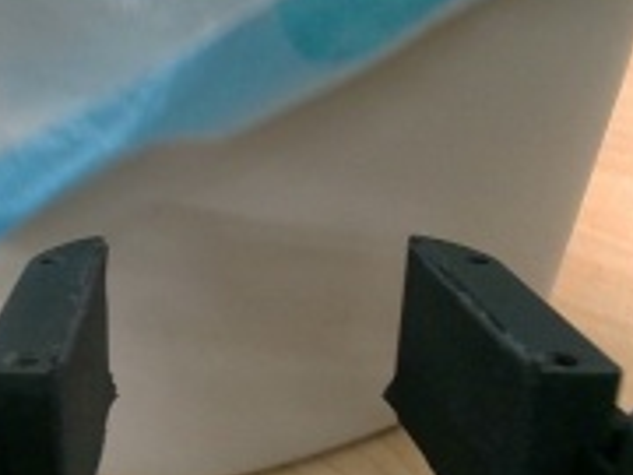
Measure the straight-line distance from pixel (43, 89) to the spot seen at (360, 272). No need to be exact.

I get 3 inches.

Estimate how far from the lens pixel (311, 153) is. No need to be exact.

I'd estimate 6 inches.

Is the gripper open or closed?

The gripper is open, with a wide gap between its two jaws.

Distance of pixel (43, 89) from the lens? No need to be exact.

Looks like 4 inches.

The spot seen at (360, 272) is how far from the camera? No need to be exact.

I'd say 7 inches.

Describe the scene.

Two black gripper jaws reach in from the bottom left and bottom right, over a plain beige, sheet-like surface. A pale, shiny material with a blue and teal edge crosses the top left. Light wood shows at the right and along the bottom.

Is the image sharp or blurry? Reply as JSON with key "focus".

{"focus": "blurry"}

